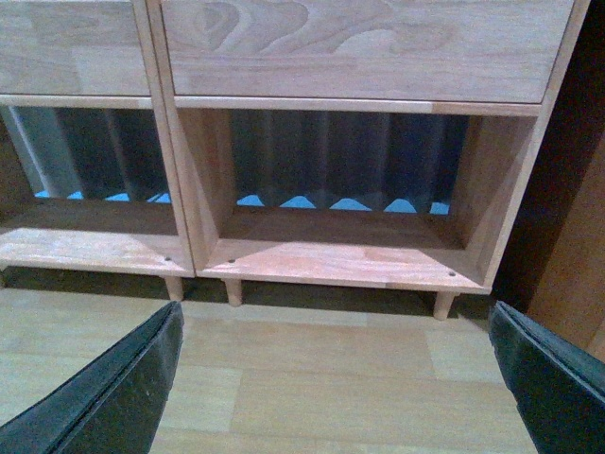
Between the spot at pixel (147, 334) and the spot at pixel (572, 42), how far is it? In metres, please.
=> 0.603 m
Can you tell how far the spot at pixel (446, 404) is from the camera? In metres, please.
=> 0.653 m
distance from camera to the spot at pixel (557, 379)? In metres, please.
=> 0.077 m
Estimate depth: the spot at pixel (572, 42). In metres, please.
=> 0.473 m
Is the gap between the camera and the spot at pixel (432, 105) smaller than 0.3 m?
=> No
